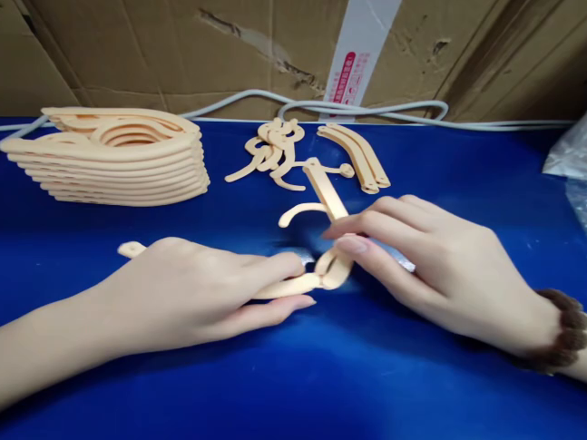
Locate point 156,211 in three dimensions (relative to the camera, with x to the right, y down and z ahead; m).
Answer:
(-0.121, -0.010, 0.247)

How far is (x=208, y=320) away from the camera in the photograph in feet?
0.456

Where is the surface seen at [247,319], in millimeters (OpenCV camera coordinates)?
(-25, 73, 155)

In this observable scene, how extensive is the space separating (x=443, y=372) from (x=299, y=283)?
115 mm

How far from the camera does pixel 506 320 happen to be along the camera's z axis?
163mm

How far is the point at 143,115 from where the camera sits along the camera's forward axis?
220mm

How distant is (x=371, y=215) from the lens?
0.169m

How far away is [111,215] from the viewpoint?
24.1 centimetres

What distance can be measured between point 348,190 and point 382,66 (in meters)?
0.181

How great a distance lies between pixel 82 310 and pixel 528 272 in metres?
0.317

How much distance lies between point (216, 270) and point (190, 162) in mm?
128

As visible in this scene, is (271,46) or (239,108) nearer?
(271,46)

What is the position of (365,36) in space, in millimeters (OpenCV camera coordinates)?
(65, -230, 306)

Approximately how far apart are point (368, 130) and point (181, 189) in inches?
11.21

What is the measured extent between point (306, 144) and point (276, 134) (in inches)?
1.38

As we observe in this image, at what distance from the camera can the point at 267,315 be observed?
16.0 centimetres

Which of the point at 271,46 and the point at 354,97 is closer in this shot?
the point at 271,46

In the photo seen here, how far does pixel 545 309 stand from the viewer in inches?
6.75

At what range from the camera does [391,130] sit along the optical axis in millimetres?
413

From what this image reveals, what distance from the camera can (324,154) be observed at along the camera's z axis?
32.5 centimetres
